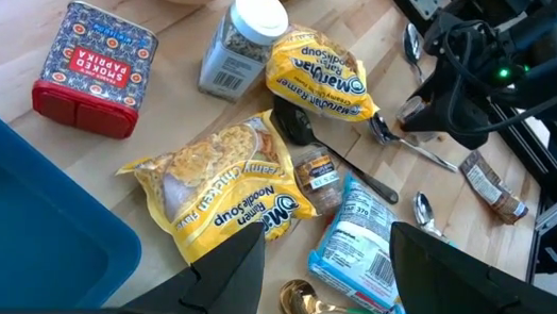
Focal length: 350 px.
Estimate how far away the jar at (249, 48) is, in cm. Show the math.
Real size ≈ 4.6 cm
Edge pixels: (217, 32), (268, 58)
Size in pixels = sqrt((268 - 217)^2 + (58 - 32)^2) = 57 px
Depth = focal length * real size / size in pixels = 350 * 4.6 / 57 = 28.2 cm
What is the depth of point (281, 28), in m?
0.271
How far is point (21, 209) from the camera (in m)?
0.237
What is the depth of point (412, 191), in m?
0.461
